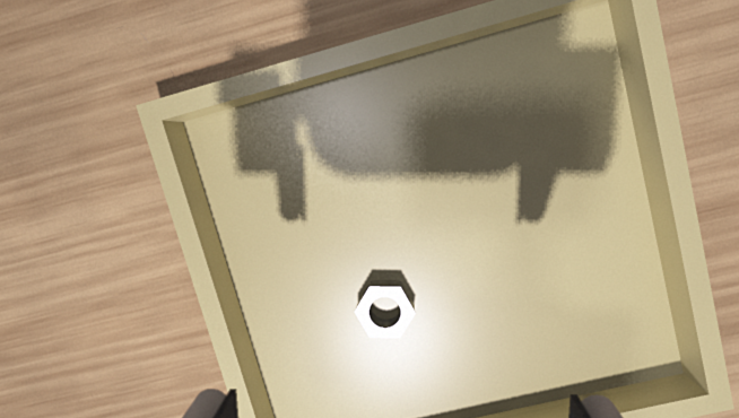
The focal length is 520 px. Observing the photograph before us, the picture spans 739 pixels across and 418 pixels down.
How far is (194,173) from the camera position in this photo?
19.6cm

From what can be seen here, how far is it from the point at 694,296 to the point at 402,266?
0.330 feet

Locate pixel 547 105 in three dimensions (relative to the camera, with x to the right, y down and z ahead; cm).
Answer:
(6.4, -3.7, 18.7)

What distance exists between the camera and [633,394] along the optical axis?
19.1 cm

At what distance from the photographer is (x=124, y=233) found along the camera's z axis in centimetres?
20.7

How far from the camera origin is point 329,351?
20.5cm

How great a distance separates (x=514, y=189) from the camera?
19.2 centimetres

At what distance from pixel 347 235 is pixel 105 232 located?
0.097m

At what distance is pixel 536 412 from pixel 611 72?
129mm

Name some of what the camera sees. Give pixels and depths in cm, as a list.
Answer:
- tray (477,221): 19.4 cm
- nut (379,323): 19.5 cm

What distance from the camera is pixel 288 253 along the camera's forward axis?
20.1 centimetres

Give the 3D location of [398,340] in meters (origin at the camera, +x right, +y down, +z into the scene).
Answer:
(0.011, 0.052, 0.202)

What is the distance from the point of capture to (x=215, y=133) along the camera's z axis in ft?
0.645

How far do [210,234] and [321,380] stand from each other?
0.072 metres

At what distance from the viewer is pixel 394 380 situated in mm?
204
